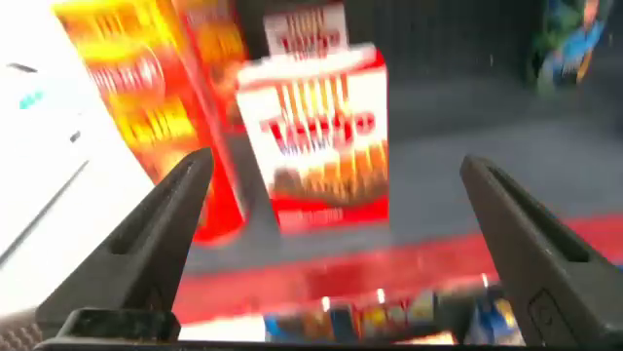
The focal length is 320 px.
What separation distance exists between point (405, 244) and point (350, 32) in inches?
12.22

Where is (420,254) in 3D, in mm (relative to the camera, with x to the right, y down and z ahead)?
(88, 61, 258)

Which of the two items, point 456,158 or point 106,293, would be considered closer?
point 106,293

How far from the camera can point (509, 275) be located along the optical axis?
0.315ft

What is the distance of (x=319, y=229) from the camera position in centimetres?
28.8

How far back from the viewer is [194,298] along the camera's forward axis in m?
0.274

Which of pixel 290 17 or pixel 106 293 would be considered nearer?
pixel 106 293

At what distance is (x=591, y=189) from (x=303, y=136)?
0.841ft

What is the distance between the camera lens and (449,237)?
0.260 m

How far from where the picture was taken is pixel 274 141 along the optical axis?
23.0cm

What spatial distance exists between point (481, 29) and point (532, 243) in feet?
1.535

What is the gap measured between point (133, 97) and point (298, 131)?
0.383ft

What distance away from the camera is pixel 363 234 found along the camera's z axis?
276mm

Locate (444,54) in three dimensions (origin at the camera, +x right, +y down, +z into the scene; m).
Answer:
(0.195, -0.184, 0.466)

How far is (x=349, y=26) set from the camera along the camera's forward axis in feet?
1.423

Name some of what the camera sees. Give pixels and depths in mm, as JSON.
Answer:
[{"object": "red can", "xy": [145, 88], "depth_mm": 219}]

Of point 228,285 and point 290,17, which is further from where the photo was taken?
point 290,17

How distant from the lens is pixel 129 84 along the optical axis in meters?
0.216
